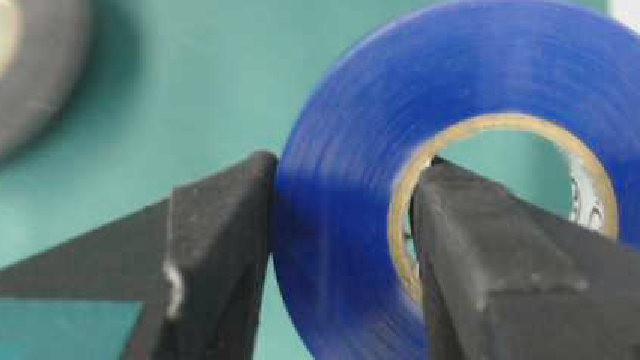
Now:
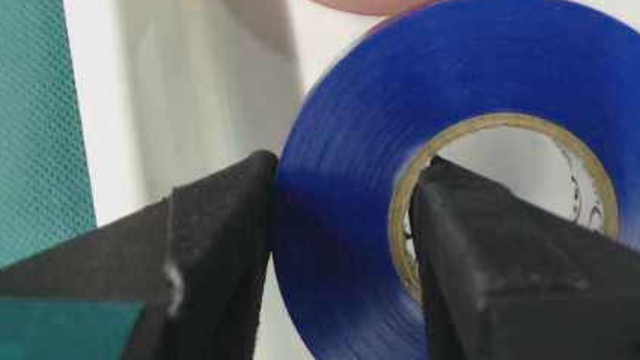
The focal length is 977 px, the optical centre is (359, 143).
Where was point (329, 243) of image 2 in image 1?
moved
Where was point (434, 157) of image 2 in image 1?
moved
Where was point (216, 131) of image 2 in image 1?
out of view
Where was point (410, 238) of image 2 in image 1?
moved
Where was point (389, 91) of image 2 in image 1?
moved
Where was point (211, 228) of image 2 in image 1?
on the gripper
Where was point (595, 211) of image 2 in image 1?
moved
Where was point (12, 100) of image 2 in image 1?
hidden
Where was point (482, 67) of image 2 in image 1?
moved
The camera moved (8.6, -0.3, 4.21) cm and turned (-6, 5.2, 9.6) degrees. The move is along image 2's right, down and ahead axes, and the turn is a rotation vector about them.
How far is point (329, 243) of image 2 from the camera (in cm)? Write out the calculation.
Same point in image 1: it moved, so can't triangulate
Estimated depth ~ 13.9 cm
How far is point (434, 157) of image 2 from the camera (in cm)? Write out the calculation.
Same point in image 1: it moved, so can't triangulate
Estimated depth ~ 14.7 cm
